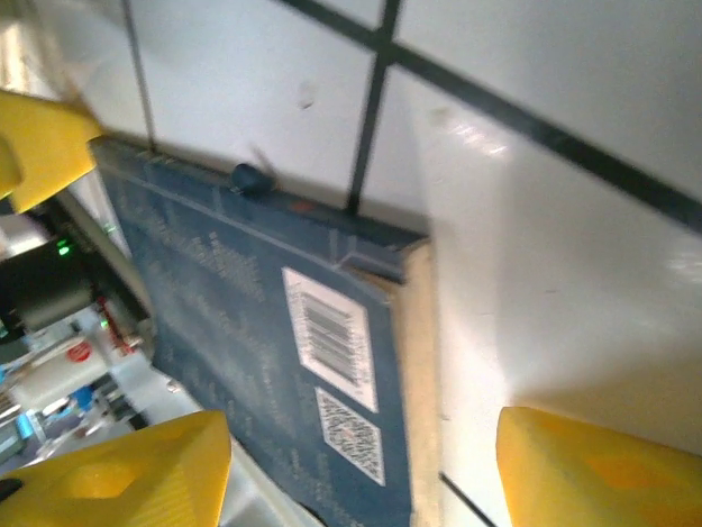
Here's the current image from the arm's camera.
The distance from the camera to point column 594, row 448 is 7.0 centimetres.
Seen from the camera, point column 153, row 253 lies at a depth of 20.3 centimetres.
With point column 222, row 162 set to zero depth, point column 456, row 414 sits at -2.7 centimetres.
